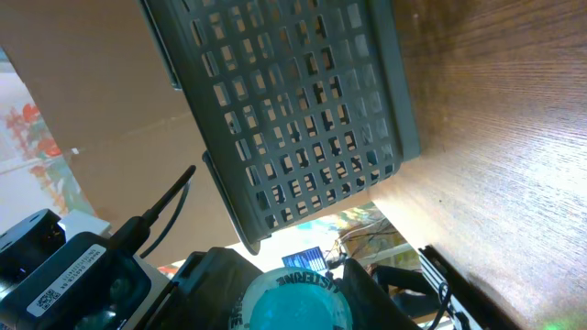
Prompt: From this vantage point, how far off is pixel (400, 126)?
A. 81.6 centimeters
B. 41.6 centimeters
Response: B.

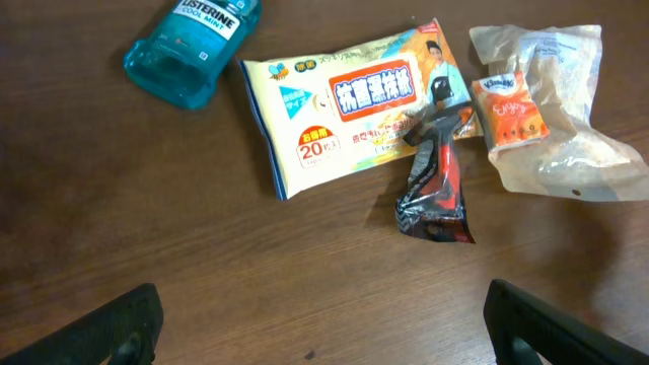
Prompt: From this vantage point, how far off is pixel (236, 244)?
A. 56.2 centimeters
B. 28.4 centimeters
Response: B.

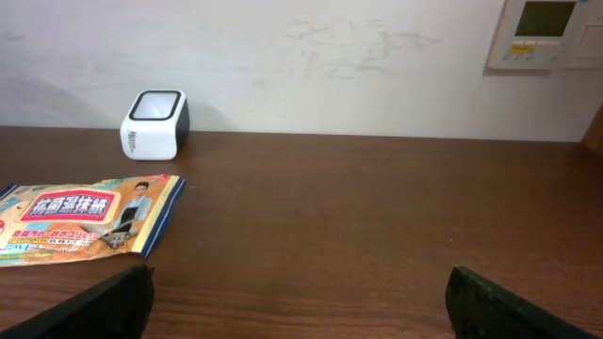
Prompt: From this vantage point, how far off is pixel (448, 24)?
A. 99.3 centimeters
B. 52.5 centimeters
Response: B.

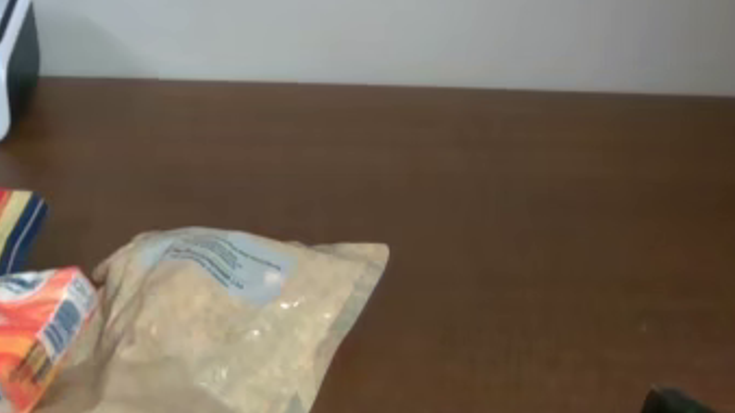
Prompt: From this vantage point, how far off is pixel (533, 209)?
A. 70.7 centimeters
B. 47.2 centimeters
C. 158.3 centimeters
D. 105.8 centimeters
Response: B.

